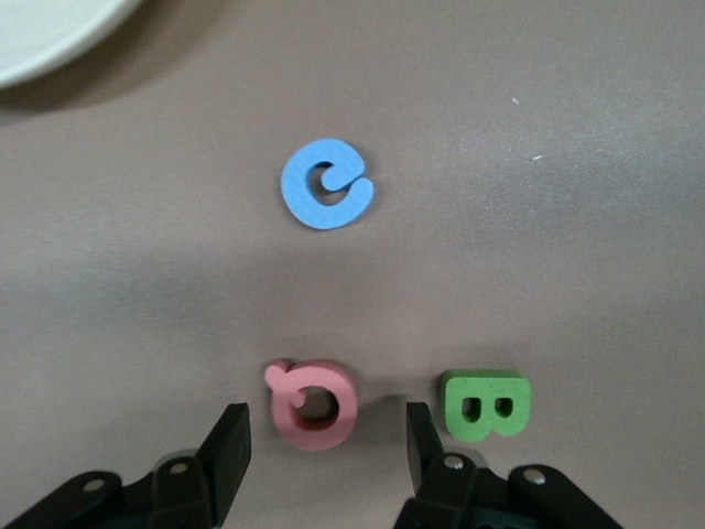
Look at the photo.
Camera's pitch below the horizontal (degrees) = 85
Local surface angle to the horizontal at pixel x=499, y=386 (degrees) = 7
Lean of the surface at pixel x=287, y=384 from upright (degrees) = 88
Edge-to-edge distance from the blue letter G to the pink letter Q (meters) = 0.049
